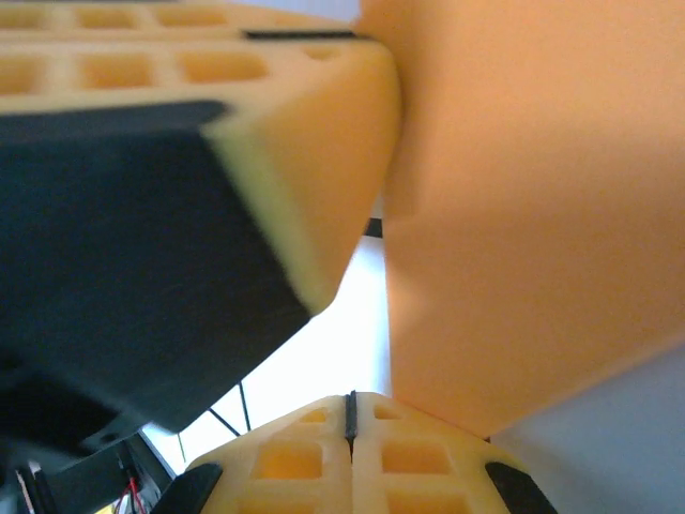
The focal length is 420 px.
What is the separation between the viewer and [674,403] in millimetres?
56

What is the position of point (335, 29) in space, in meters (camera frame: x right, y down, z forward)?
(-0.001, -0.039, 0.070)

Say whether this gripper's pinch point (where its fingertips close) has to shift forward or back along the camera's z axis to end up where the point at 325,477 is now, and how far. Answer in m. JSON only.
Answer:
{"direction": "back", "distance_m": 0.033}

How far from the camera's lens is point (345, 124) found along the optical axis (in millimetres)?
58

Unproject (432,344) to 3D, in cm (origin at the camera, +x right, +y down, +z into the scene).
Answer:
(1.8, 1.6, 8.4)

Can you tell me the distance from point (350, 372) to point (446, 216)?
0.052m

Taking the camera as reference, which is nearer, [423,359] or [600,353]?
[600,353]

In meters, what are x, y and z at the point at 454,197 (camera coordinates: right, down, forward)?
(0.019, -0.011, 0.072)

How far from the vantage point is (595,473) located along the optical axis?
67 millimetres

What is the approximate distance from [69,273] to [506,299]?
6.1 cm

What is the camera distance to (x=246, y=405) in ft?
0.540

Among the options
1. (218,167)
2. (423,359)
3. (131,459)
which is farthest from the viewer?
(131,459)

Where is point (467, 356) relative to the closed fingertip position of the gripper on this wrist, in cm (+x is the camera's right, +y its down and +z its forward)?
(2.1, -1.7, -1.4)

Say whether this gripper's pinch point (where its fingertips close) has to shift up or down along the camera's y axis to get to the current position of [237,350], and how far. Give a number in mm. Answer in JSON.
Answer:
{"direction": "up", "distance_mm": 21}

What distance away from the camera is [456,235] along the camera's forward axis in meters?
0.073

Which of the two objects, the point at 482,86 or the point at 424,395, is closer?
the point at 482,86

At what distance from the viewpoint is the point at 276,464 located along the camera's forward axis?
2.82 inches

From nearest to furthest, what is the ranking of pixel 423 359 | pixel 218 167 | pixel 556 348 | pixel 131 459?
pixel 218 167, pixel 556 348, pixel 423 359, pixel 131 459

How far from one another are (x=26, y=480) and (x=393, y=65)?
1.372 feet

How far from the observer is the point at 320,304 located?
0.067 meters

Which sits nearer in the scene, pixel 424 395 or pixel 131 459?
pixel 424 395

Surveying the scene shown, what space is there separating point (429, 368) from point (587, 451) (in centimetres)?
3.0

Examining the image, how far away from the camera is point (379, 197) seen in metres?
0.083

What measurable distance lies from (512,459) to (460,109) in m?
0.054

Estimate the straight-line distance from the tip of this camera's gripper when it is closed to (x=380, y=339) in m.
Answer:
0.018

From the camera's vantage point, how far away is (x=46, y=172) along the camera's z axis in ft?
0.119

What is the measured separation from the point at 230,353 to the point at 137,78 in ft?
0.129
